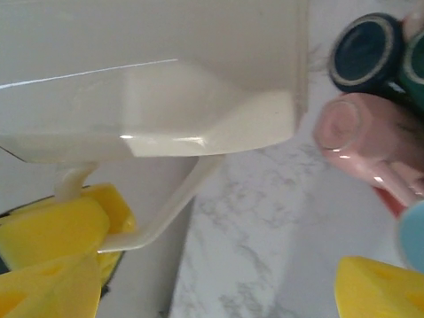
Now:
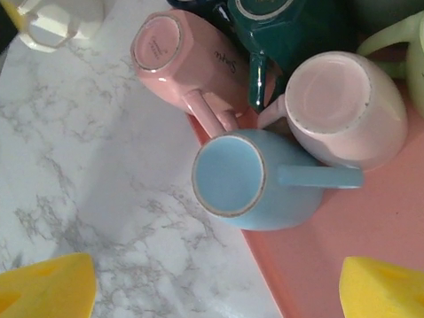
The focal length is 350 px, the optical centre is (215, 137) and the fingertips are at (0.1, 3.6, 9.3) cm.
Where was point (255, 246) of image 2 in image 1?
out of view
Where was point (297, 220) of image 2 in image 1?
out of view
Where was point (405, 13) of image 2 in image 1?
out of view
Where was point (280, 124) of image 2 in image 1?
out of view
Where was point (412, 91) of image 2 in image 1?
out of view
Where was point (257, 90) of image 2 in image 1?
out of view
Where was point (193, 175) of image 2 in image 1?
[399, 245]
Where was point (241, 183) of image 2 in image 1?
out of view
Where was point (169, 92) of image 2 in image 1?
[354, 168]
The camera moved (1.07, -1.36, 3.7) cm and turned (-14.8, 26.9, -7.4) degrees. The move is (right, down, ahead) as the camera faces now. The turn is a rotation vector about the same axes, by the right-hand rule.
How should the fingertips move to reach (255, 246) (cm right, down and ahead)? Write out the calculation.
Same point in image 1: out of view, so can't triangulate
Depth by eye ≈ 31.8 cm
Right of the camera = (x - centre x) * depth / focal length = (255 - 215) * 31.8 / 350 = 3.6 cm
Down from the camera = (y - centre y) * depth / focal length = (246 - 137) * 31.8 / 350 = 9.9 cm
From the fingertips = (right, down, depth) - fingertips = (3.6, 9.9, 31.8) - (0.1, 3.6, 9.3) = (3.5, 6.3, 22.5) cm
Between the fingers? no
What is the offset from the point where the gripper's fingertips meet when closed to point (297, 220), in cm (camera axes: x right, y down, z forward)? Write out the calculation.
Same point in image 1: out of view, so can't triangulate
Depth by eye ≈ 27.7 cm
Right of the camera = (x - centre x) * depth / focal length = (297 - 215) * 27.7 / 350 = 6.5 cm
Down from the camera = (y - centre y) * depth / focal length = (220 - 137) * 27.7 / 350 = 6.6 cm
From the fingertips = (right, down, depth) - fingertips = (6.5, 6.6, 27.7) - (0.1, 3.6, 9.3) = (6.4, 3.0, 18.4) cm
Between the fingers? no
